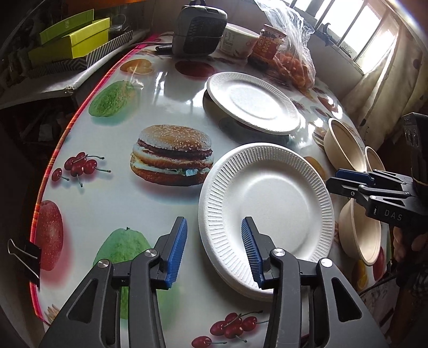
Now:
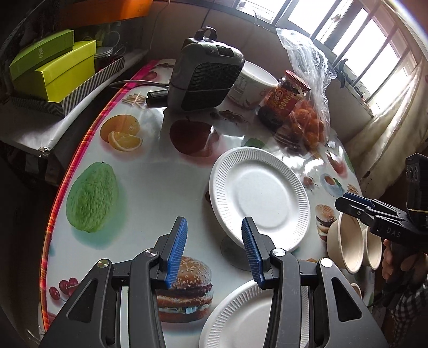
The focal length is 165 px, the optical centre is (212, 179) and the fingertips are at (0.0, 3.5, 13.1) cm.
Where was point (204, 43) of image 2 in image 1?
[196, 6]
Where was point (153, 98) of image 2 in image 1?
[160, 49]
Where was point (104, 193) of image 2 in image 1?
[123, 95]
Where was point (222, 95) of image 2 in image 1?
[214, 43]
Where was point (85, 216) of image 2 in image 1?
[105, 108]
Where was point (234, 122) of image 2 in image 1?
[227, 63]
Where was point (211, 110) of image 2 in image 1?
[207, 56]
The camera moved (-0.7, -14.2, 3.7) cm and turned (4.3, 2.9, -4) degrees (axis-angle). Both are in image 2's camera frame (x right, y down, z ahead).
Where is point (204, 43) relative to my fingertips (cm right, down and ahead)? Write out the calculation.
In image 1: (196, 6)
Lens distortion: too large to triangulate
Depth by eye ≈ 16.8 cm
Right of the camera ≈ -1.1 cm
Down from the camera ≈ -18.5 cm
From the fingertips = (right, down, depth) - fingertips = (-1.1, -18.5, 16.8) - (0.0, 3.5, 13.1) = (-1.1, -22.0, 3.7) cm
Is that point where the fingertips would close? no
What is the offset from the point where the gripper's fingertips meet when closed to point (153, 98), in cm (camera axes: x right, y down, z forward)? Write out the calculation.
In image 1: (160, 49)
Lens distortion: too large to triangulate
Depth by eye ≈ 25.8 cm
Right of the camera ≈ -10.8 cm
Down from the camera ≈ -14.7 cm
From the fingertips = (right, down, depth) - fingertips = (-10.8, -14.7, 25.8) - (0.0, 3.5, 13.1) = (-10.8, -18.2, 12.7) cm
Is that point where the fingertips would close? no
